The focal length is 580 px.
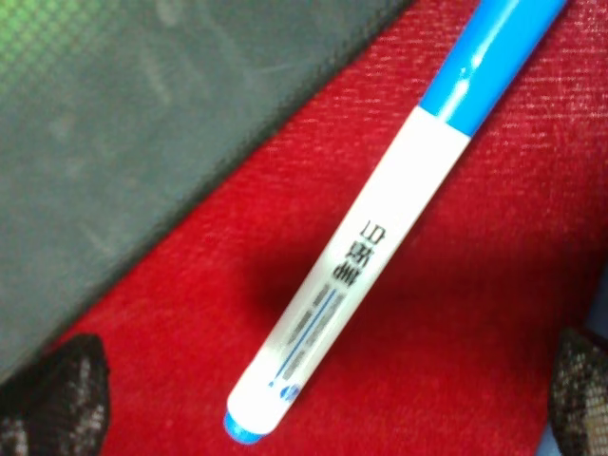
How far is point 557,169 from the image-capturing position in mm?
151

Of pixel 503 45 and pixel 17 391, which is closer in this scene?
pixel 17 391

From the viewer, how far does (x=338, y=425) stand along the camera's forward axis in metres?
0.182

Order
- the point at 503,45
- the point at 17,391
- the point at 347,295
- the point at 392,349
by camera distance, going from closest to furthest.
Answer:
the point at 17,391
the point at 503,45
the point at 347,295
the point at 392,349

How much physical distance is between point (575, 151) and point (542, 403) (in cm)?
7.6

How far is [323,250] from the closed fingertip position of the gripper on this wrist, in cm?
4.0

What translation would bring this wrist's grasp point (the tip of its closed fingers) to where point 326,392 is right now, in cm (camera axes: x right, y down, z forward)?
(0.4, 2.0, 5.8)

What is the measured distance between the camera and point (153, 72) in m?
0.145

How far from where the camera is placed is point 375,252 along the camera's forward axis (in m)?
0.144

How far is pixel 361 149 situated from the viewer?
0.498ft

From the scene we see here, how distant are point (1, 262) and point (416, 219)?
0.383 ft

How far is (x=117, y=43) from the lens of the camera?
0.144m

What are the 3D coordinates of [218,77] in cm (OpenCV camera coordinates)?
(-2.2, -3.8, 14.5)

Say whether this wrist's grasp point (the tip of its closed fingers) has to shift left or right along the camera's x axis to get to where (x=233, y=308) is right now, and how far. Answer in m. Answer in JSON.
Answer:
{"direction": "left", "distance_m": 0.024}

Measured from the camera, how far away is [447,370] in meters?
0.173

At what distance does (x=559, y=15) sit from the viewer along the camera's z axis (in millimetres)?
140

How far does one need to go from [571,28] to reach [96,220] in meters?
0.131

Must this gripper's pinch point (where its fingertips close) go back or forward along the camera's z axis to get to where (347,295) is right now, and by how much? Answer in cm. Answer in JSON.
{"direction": "forward", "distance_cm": 2.8}

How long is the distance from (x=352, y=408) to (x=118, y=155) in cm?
10.2

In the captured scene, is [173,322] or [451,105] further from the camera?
[173,322]

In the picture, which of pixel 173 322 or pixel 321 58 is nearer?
pixel 321 58

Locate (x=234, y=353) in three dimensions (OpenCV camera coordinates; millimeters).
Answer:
(-22, 38, 174)

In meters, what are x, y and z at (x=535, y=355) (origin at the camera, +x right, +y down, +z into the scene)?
(0.066, 0.037, 0.169)

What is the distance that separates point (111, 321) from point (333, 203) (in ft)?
0.248

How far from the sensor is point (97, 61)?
145 millimetres

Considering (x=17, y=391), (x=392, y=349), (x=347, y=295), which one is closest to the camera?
(x=17, y=391)
